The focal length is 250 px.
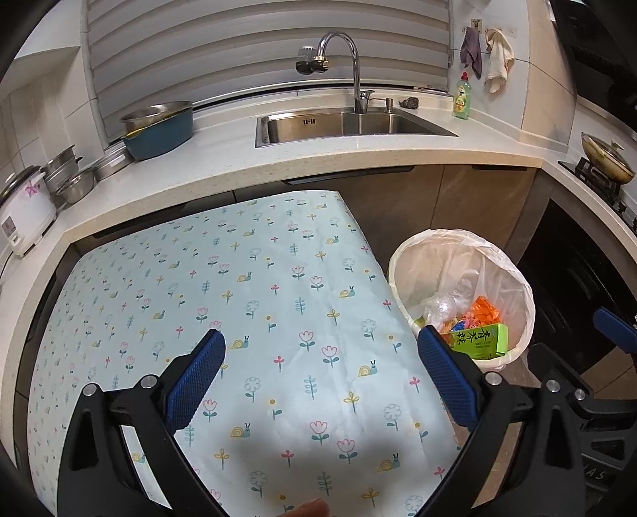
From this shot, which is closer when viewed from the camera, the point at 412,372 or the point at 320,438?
the point at 320,438

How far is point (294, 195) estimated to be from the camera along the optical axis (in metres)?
0.468

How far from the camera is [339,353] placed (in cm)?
23.5

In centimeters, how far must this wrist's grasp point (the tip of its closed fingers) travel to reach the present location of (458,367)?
7.7

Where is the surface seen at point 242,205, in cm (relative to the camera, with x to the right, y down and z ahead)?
(-15.0, -10.5, 45.8)

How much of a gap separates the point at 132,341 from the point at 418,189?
66.5 cm

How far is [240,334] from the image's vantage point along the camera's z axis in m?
0.257

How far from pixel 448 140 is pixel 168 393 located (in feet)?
2.359

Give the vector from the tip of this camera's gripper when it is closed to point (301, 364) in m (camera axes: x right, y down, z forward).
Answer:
(-0.018, 0.072, 0.098)

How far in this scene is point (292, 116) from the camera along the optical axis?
809 millimetres

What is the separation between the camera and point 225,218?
1.411ft

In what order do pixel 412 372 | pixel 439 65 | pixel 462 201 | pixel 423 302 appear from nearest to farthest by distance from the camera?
pixel 412 372
pixel 423 302
pixel 462 201
pixel 439 65

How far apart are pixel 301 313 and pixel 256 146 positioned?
0.429 m

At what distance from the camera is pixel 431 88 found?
91.3 cm

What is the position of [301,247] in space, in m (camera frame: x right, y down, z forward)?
(-0.025, -0.015, 0.355)

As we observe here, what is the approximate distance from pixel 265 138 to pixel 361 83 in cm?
61.7

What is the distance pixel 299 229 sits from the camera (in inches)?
15.25

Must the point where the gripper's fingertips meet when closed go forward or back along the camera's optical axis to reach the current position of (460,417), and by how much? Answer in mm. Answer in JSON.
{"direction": "back", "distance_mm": 68}

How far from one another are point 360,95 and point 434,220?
0.545 metres

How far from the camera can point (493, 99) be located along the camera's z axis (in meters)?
0.678

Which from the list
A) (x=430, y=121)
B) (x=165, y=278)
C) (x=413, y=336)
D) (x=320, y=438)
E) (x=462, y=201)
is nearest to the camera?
(x=320, y=438)

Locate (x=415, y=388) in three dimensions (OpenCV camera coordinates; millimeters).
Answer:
(93, 125, 198)

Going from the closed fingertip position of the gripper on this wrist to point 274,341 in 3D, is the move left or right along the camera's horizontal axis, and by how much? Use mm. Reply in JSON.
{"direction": "left", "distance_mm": 48}

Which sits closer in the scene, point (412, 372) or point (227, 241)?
point (412, 372)

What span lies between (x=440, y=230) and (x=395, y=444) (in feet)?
1.127

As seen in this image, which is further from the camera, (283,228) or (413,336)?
(283,228)

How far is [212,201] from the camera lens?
46.9cm
